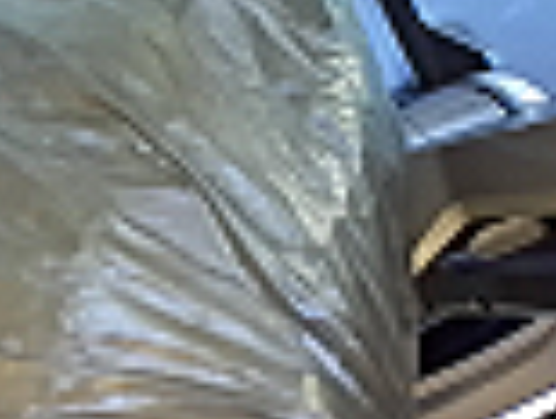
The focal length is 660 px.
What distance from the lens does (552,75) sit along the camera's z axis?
21.12 inches

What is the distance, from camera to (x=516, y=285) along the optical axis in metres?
0.267

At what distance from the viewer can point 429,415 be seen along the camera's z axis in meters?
0.454

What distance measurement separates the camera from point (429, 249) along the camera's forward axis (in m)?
0.286

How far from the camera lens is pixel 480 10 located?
531 millimetres

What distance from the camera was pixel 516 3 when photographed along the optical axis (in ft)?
1.786

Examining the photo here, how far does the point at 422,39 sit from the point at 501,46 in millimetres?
64

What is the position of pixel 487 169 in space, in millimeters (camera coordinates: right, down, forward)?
(75, -14, 245)

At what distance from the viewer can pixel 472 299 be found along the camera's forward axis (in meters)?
0.285

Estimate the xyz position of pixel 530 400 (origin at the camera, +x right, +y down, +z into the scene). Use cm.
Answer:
(18.1, 13.8, 48.3)

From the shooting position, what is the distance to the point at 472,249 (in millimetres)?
291
